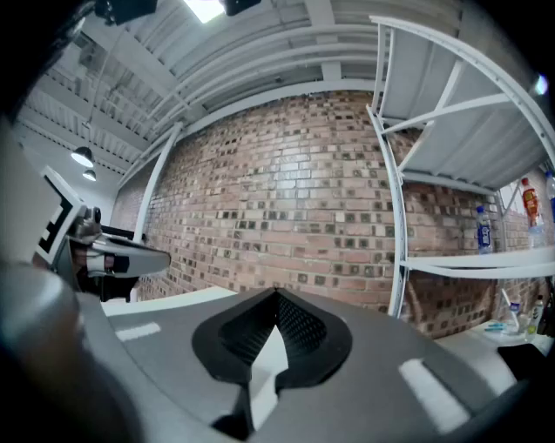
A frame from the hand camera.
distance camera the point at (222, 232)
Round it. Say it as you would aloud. seventy-nine centimetres
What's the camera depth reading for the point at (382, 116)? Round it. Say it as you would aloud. fifty-eight centimetres
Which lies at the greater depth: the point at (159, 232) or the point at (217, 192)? the point at (159, 232)
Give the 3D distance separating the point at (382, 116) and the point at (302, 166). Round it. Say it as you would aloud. sixty-seven centimetres
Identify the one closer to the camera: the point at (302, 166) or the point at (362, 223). the point at (362, 223)
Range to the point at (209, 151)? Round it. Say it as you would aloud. one hundred eight centimetres
